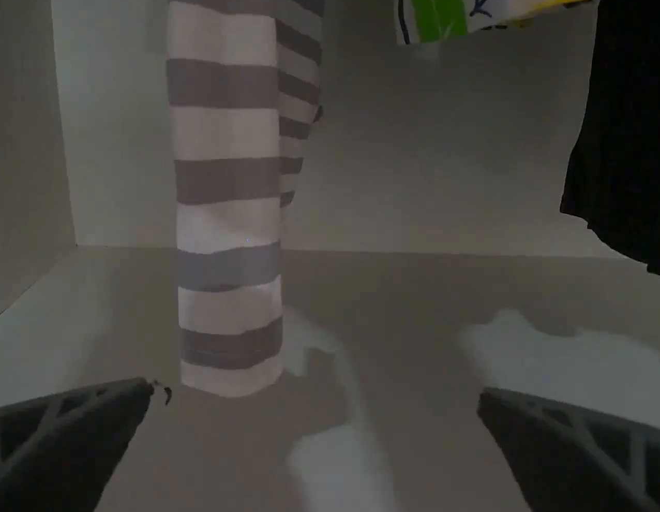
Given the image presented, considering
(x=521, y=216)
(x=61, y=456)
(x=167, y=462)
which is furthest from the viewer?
(x=521, y=216)

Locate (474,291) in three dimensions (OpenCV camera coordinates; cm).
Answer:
(17.8, 4.4, 61.6)

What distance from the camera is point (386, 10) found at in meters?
0.58

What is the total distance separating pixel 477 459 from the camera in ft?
1.16

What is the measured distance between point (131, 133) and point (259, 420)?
430mm

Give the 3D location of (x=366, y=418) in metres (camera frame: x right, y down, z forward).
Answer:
(0.029, 0.126, 0.389)

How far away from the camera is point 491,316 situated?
0.56 metres

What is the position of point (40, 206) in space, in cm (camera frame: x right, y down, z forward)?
(-35.1, -6.0, 57.9)

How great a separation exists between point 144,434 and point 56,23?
0.51 metres

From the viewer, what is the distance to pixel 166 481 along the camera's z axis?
31.8cm

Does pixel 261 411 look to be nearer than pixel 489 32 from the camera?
Yes

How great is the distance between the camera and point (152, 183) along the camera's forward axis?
2.163 feet

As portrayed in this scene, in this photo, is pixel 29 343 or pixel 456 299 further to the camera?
pixel 456 299

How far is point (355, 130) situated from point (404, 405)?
0.37 metres

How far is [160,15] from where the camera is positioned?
57.6cm

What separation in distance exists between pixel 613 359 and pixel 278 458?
0.34 m

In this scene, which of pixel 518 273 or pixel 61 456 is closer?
pixel 61 456

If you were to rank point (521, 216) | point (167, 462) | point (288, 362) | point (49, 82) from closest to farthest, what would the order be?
point (167, 462)
point (288, 362)
point (49, 82)
point (521, 216)

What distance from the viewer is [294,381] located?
0.43 meters

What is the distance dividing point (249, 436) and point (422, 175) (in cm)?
42.9

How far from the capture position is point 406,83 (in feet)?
2.03

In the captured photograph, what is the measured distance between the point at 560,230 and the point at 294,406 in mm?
508

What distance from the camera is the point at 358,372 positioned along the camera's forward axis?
0.45 meters
